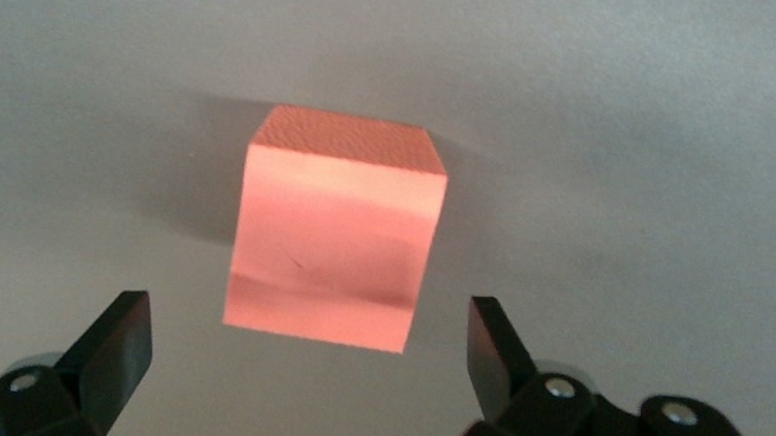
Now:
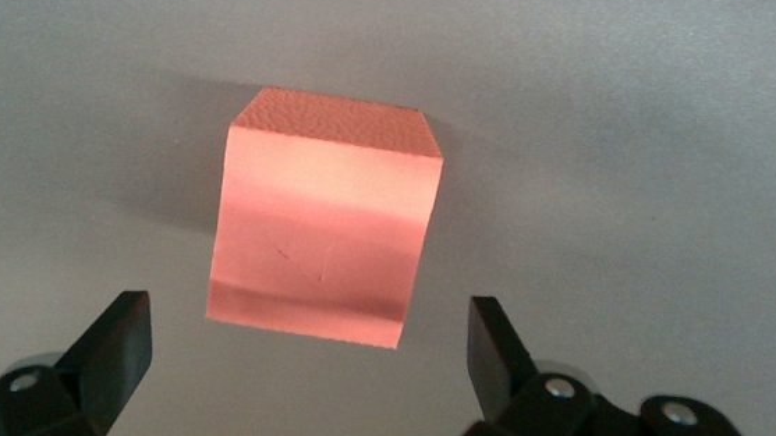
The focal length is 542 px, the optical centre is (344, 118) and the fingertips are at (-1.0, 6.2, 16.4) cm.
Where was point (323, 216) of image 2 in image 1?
[335, 229]
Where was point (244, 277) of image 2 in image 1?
[260, 285]
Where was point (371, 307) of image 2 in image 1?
[379, 314]
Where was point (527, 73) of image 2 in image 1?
[524, 93]
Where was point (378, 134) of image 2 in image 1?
[386, 151]
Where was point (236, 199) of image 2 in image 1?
[253, 213]
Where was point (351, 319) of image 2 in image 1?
[360, 325]
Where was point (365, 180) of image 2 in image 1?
[375, 195]
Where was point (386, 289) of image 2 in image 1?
[394, 297]
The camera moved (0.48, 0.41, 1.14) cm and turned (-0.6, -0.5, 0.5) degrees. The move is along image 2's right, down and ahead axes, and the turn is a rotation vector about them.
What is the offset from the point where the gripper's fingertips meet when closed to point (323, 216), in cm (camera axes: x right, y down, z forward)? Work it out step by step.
In image 1: (335, 229)
Lens distortion: small
Corrected for the turn = (335, 229) rotated by (0.6, 0.5, -0.5) degrees = (341, 223)
Disparity in x = 341 - 323 = 18 px
Pixels from centre = 341 - 344 = -3 px
Depth = (focal length · move right - pixels from centre · move ahead) / disparity = (542 · 0.48 - (-3) · 1.14) / 18 = (260.16 - (-3.42)) / 18 = 263.58 / 18 = 14.6 cm
Right of the camera = (x - centre x) · depth / focal length = (323 - 344) · 14.6 / 542 = -0.6 cm
Down from the camera = (y - centre y) · depth / focal length = (216 - 118) · 14.6 / 542 = 2.6 cm
Offset = (right, down, depth) - fingertips = (-0.6, 2.6, 14.6) - (-1.0, 6.2, 16.4) = (0.4, -3.6, -1.8) cm
Between the fingers? no
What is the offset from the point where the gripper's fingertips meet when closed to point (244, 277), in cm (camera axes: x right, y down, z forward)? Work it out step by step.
In image 1: (260, 285)
Lens distortion: small
Corrected for the turn = (260, 285) rotated by (0.6, 0.5, -0.5) degrees = (267, 279)
Disparity in x = 267 - 244 = 23 px
Pixels from centre = 267 - 344 = -77 px
Depth = (focal length · move right - pixels from centre · move ahead) / disparity = (542 · 0.48 - (-77) · 1.14) / 23 = (260.16 - (-87.78)) / 23 = 347.94 / 23 = 15.1 cm
Right of the camera = (x - centre x) · depth / focal length = (244 - 344) · 15.1 / 542 = -2.8 cm
Down from the camera = (y - centre y) · depth / focal length = (277 - 118) · 15.1 / 542 = 4.4 cm
Offset = (right, down, depth) - fingertips = (-2.8, 4.4, 15.1) - (-1.0, 6.2, 16.4) = (-1.8, -1.8, -1.3) cm
Between the fingers? no
